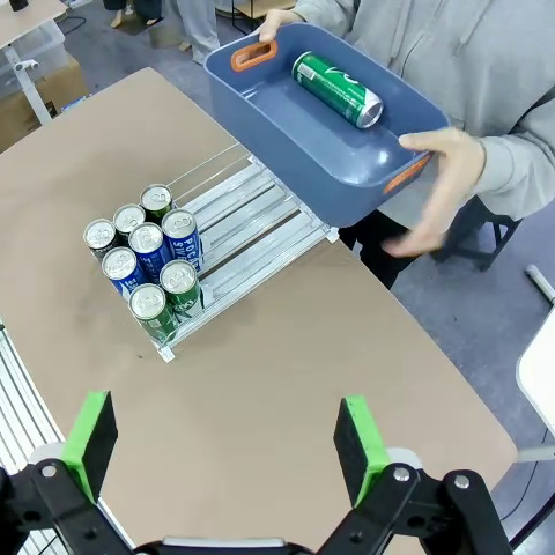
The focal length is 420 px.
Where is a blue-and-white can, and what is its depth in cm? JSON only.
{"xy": [179, 222], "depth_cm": 60.6}
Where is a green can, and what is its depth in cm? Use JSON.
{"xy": [179, 282], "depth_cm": 56.9}
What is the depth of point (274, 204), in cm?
76.8
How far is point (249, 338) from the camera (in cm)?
67.7
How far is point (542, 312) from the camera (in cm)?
156.7
